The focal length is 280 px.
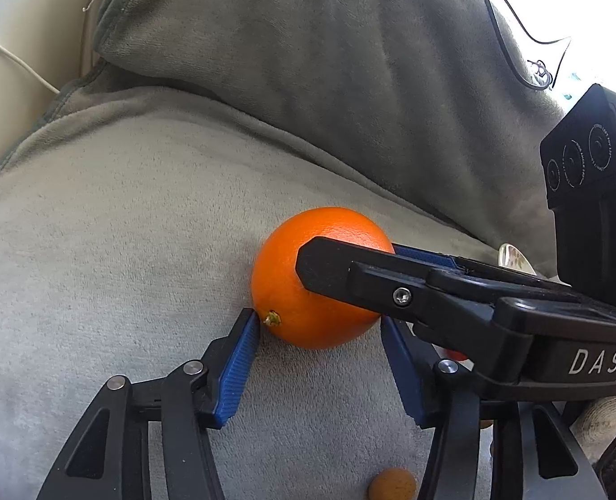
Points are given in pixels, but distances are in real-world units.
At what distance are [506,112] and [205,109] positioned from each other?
22.9 centimetres

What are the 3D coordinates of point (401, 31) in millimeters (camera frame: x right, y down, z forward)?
(57, -137, 125)

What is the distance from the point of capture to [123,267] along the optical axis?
4.30 inches

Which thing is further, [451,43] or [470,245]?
[470,245]

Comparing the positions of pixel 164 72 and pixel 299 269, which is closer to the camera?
pixel 299 269

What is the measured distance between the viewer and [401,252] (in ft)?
0.434

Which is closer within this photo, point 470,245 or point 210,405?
point 210,405

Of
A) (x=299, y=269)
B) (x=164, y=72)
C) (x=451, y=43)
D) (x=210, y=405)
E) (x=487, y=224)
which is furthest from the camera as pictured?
(x=487, y=224)

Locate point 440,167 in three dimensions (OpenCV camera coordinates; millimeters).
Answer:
(116, -72, 214)

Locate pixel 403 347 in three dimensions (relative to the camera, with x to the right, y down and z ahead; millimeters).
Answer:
(33, 34, 88)

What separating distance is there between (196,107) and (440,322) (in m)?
0.206

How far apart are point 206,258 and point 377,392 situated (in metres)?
0.120

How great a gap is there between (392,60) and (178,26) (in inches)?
5.62

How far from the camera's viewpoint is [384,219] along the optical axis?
22.8cm

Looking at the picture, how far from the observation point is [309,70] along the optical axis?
15.9 cm

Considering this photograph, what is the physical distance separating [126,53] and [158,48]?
0.079ft

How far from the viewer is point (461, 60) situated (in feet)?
0.412

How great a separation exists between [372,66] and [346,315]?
155mm

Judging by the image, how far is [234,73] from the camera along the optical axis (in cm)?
15.7

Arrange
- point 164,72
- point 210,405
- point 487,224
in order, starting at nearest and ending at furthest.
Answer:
1. point 210,405
2. point 164,72
3. point 487,224

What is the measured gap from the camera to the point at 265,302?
0.344 feet

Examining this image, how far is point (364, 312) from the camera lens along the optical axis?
0.102 metres

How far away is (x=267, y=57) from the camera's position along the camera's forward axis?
5.92 inches
